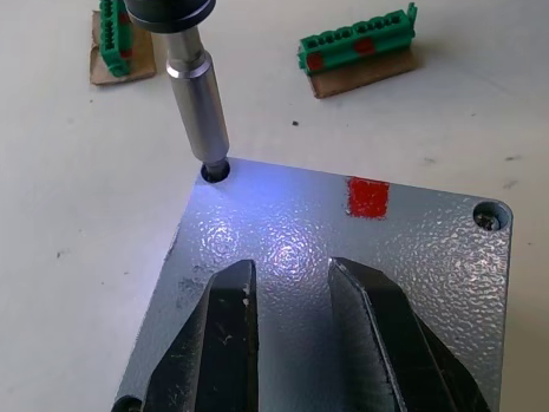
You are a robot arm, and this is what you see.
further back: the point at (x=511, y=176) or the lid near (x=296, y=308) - the point at (x=511, y=176)
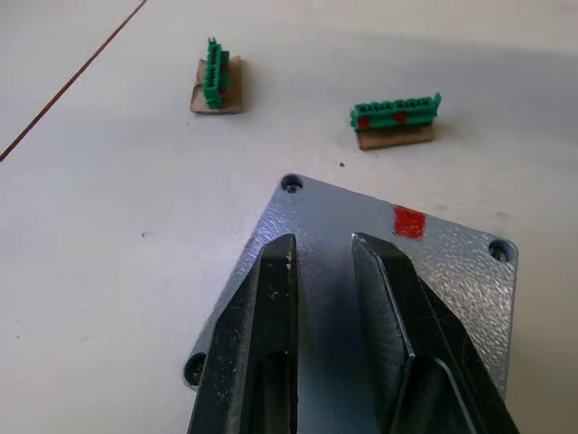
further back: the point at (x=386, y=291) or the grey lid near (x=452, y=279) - the grey lid near (x=452, y=279)
